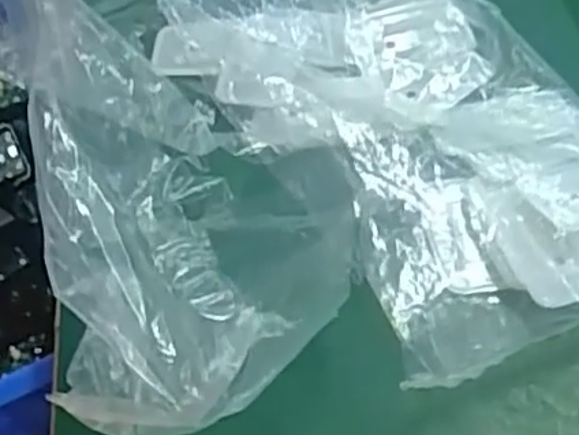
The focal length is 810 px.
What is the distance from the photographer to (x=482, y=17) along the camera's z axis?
43.6cm

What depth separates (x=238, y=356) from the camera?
0.283m

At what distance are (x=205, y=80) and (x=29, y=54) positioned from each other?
0.336 ft

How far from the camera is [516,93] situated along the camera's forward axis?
16.89 inches

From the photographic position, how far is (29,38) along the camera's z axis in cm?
47.0

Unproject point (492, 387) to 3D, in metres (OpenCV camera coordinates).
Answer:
(0.090, 0.076, 0.354)

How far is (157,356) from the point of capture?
296 millimetres

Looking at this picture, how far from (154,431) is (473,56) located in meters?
0.261

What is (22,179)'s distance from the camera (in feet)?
2.081

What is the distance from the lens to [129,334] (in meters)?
0.305

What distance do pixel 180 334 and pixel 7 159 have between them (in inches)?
15.36

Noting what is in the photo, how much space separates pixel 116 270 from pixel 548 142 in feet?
0.703

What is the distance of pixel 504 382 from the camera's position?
355 mm

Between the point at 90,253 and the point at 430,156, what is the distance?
14.3 cm

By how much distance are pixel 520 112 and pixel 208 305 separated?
210 mm

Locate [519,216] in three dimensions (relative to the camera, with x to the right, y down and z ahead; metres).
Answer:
(0.095, 0.001, 0.340)

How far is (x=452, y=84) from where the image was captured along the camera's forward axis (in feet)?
1.427

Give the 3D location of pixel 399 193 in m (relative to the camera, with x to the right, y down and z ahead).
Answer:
(0.045, -0.009, 0.335)
